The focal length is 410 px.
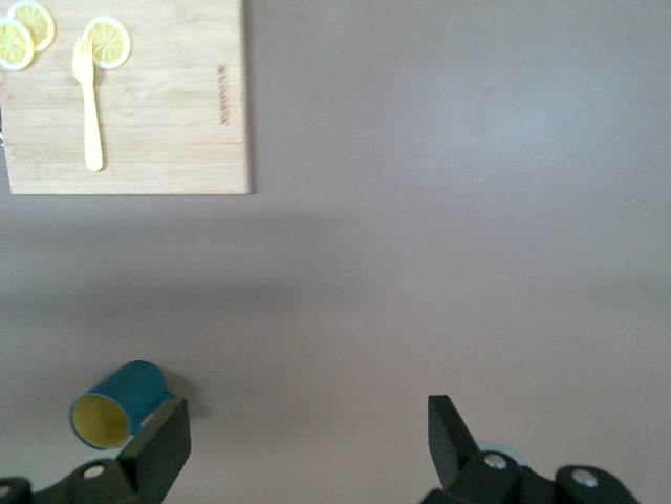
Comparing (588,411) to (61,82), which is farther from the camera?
(588,411)

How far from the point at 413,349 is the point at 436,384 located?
2.38 inches

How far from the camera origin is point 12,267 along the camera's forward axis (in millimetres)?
585

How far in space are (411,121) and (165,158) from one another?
1.013 ft

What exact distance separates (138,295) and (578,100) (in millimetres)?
615

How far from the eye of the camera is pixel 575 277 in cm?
50.2

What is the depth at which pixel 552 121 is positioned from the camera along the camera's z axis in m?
0.467

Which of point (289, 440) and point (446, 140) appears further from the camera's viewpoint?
point (289, 440)

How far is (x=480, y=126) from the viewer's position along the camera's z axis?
47.8 centimetres

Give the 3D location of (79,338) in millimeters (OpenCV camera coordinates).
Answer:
(-386, 126, 599)

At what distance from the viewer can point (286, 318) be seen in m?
0.557

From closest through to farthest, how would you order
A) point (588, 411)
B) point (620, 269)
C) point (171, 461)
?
point (171, 461), point (620, 269), point (588, 411)

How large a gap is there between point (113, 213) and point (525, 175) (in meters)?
0.536

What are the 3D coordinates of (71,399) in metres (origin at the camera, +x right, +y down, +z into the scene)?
(-0.412, 0.226, 0.622)

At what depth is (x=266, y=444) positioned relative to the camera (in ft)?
1.976

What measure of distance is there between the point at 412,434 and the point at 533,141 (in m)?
0.418

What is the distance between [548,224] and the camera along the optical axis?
492 millimetres

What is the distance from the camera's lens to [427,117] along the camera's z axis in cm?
48.2

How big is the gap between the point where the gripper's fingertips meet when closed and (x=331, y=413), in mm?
449

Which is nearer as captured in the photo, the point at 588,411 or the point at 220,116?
the point at 220,116

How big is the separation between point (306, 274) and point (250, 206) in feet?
0.380

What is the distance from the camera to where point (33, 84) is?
50.3cm

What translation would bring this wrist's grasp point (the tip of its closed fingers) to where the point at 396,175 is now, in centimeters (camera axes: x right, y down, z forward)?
(8.3, -15.6, 33.7)

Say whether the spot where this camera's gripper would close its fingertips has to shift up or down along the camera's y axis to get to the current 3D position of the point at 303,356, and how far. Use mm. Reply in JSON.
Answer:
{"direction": "down", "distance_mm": 83}

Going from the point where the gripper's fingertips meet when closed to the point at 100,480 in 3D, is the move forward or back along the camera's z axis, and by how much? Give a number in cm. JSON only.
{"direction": "back", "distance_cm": 6.5}

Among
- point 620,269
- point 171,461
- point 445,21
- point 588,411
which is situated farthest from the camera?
point 588,411

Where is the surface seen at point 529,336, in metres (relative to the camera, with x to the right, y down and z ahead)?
(0.249, 0.107, 0.524)
